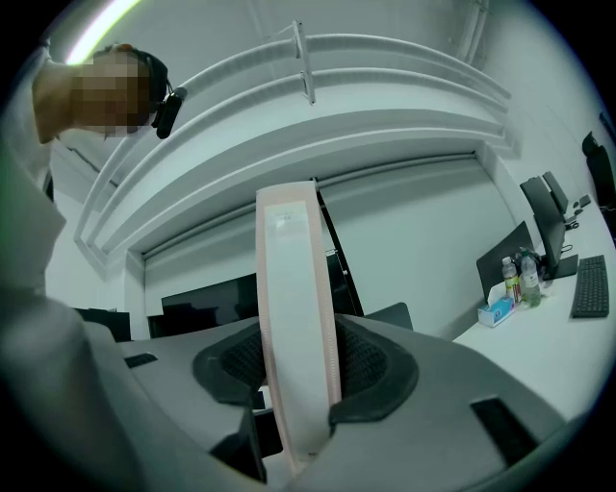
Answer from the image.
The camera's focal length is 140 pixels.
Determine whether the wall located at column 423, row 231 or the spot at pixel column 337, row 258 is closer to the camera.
the spot at pixel column 337, row 258

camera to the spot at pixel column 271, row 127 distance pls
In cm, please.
71.3 centimetres

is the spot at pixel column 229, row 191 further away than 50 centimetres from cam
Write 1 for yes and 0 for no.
1

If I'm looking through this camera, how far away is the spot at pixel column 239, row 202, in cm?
91.0 centimetres

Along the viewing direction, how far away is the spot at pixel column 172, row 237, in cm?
97.8 centimetres

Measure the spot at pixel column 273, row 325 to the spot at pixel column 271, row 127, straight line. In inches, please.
38.9 inches

